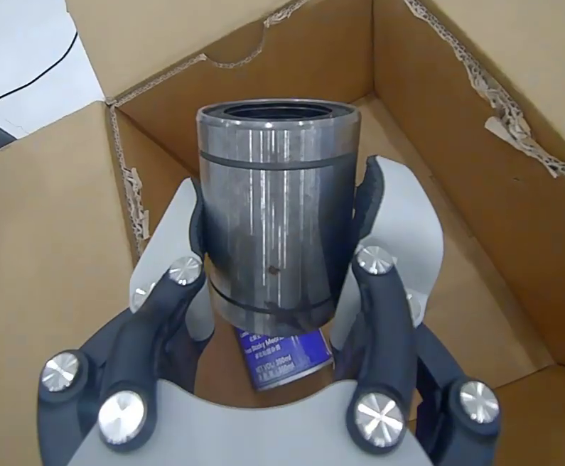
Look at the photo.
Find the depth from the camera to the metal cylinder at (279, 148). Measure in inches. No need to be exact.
4in
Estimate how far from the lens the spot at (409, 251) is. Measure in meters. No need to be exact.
0.09m
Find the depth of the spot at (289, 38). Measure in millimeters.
245mm
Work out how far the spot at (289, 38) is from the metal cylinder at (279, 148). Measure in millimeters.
201mm
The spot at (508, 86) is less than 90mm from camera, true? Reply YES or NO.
NO
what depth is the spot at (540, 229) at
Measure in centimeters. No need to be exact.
20cm
